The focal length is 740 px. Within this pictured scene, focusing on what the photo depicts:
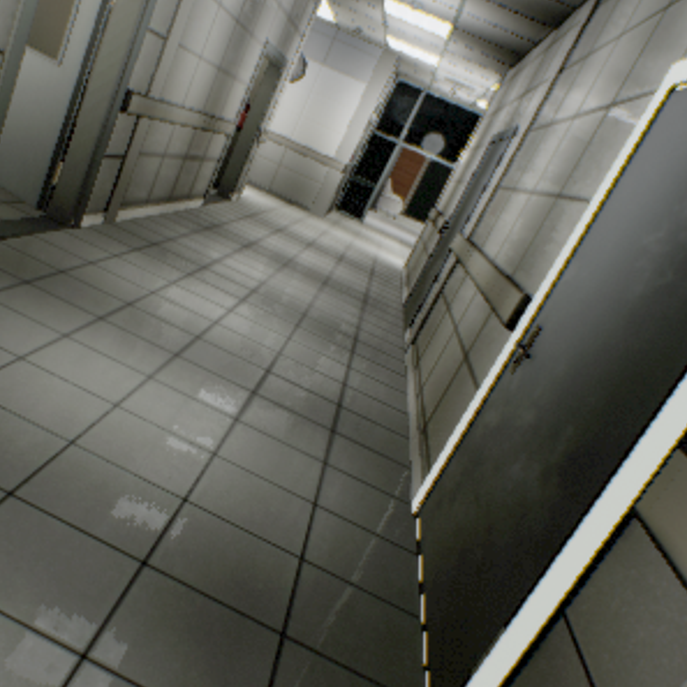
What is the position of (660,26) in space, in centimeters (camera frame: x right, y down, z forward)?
(146, -150, 403)

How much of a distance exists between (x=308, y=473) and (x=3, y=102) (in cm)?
266

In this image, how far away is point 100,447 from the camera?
9.26 feet

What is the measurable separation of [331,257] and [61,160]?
5590mm

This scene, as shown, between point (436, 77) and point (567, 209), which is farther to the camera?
point (436, 77)

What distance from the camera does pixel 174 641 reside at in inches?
79.5

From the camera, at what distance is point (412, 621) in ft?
9.10

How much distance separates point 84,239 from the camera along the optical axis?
5664 millimetres

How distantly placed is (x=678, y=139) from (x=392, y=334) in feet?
16.1

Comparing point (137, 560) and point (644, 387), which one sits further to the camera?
point (137, 560)

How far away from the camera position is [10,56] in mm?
3866

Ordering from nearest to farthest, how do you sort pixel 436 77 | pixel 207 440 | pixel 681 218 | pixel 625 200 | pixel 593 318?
pixel 681 218, pixel 593 318, pixel 625 200, pixel 207 440, pixel 436 77

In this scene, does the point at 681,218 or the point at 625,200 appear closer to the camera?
the point at 681,218

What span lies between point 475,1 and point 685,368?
7679 mm

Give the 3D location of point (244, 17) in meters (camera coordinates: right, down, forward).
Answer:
(-1.13, -3.44, 8.08)

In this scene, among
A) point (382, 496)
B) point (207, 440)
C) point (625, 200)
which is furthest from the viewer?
point (382, 496)

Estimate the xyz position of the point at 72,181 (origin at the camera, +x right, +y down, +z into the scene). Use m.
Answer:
(-2.15, -1.27, 5.64)

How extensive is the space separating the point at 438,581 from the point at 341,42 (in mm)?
13686

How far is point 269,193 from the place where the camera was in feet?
50.7

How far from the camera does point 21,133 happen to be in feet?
18.9

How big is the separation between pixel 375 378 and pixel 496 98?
7340mm

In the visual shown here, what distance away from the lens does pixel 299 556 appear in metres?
2.80

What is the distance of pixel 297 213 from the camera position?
47.2 ft
